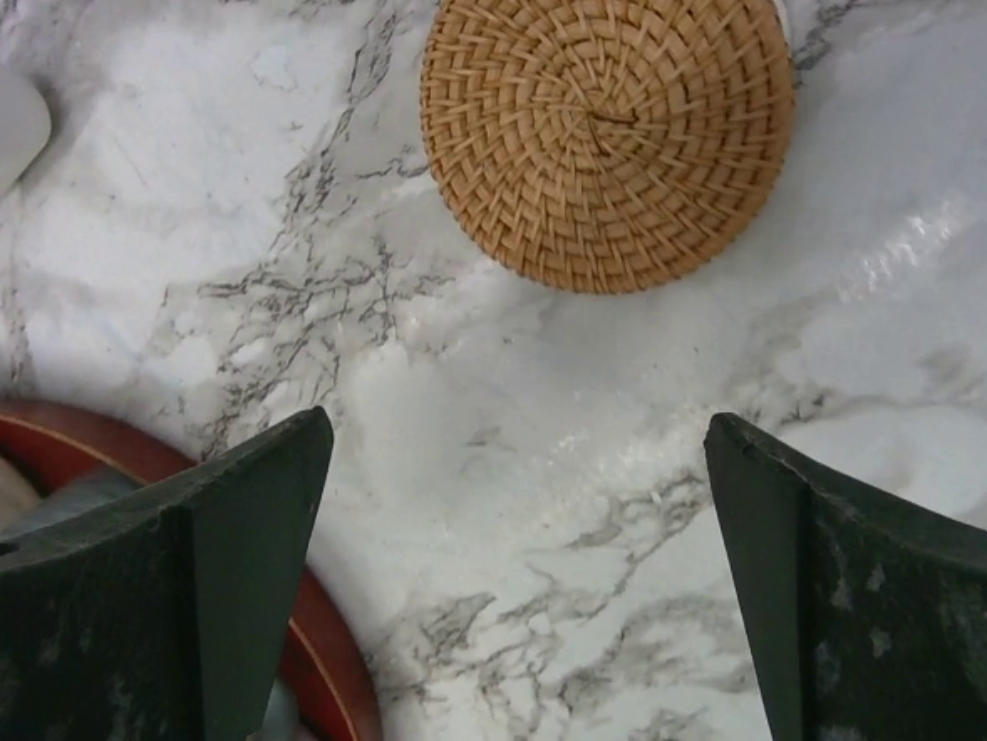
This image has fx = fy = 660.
How much more forward travel do the fingers need to be level with the woven coaster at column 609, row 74 in cm? Tell me briefly. It's 7.9 centimetres.
Please say if the woven coaster is on the left or right of the tool. Tell me briefly. From what I can see, right.
